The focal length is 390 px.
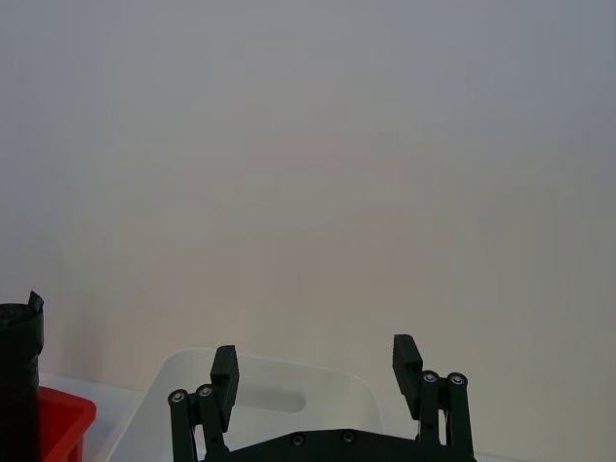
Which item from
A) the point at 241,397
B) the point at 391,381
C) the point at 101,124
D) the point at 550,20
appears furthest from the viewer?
the point at 391,381

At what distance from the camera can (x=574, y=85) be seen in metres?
0.317

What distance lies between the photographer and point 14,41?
0.333 metres

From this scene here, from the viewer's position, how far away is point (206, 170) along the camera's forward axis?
0.362 m

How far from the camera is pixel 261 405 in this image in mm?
384

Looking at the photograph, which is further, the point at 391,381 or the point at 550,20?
the point at 391,381

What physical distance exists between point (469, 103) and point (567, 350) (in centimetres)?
27.7

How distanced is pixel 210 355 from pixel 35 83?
0.970ft

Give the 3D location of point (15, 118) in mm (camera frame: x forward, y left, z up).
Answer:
(354, 273, 105)

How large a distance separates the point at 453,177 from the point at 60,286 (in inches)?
16.45

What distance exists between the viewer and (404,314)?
398mm

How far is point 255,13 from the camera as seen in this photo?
31.6 centimetres

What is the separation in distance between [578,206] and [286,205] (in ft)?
0.883

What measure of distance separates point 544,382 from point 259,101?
0.414 metres

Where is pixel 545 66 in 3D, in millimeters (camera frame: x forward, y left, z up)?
(314, -195, 135)

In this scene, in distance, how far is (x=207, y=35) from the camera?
0.324 m

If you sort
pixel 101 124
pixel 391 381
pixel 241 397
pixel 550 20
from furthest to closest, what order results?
pixel 391 381 > pixel 241 397 > pixel 101 124 > pixel 550 20

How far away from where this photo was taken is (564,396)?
16.32 inches

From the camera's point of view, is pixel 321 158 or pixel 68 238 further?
pixel 68 238

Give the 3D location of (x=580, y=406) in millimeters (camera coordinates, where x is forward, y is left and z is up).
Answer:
(417, -298, -192)

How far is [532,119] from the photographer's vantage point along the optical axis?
0.329 metres

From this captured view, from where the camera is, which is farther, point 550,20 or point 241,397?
point 241,397

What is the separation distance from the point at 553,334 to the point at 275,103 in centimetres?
36.0
